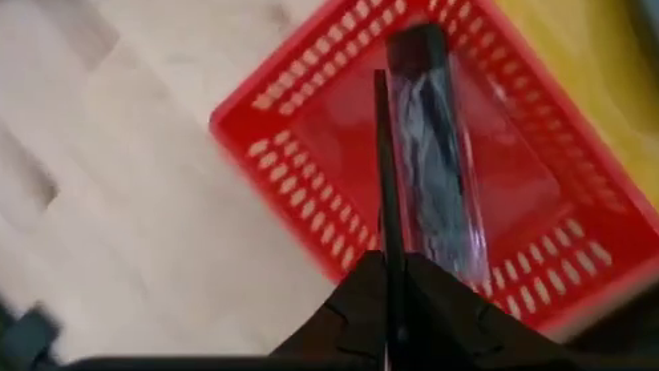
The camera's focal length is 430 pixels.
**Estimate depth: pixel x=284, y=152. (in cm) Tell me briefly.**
I'd say 21.0 cm.

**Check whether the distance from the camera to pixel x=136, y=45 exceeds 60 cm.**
No.

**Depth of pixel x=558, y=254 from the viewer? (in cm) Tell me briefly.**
About 19.7 cm.

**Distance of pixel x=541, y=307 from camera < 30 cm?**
Yes.

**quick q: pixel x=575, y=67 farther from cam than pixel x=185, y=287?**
No.

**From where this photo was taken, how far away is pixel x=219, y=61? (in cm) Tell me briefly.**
I'd estimate 23.2 cm.

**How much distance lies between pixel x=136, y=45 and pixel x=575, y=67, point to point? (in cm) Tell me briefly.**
Looks like 22.5 cm.

